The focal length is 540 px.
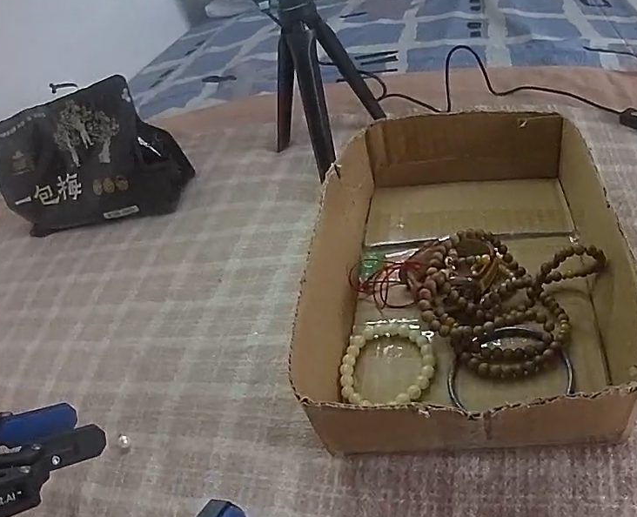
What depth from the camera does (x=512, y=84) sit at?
1.848 ft

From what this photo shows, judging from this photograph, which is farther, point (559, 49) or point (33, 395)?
point (559, 49)

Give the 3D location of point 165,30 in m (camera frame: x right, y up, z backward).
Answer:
(-0.397, 0.552, -1.188)

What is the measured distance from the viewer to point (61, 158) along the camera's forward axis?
20.98 inches

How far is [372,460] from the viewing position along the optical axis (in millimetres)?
274

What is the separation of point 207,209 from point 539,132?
30.7 centimetres

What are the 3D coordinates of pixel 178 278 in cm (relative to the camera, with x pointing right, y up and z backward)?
(-11.9, -1.3, -44.4)

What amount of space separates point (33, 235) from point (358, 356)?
0.485 metres

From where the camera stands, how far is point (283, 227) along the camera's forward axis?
452 mm

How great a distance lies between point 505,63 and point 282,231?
0.414 metres

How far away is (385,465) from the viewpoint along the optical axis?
0.883ft

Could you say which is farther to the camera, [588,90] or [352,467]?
[588,90]

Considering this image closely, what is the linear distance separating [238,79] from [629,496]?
0.767 metres

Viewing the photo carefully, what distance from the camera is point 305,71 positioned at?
0.442 metres

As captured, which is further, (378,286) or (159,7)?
(159,7)

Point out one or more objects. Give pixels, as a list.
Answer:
- cream bracelet (387, 365)

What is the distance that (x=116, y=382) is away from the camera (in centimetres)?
37.5

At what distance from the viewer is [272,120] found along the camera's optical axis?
0.625 m
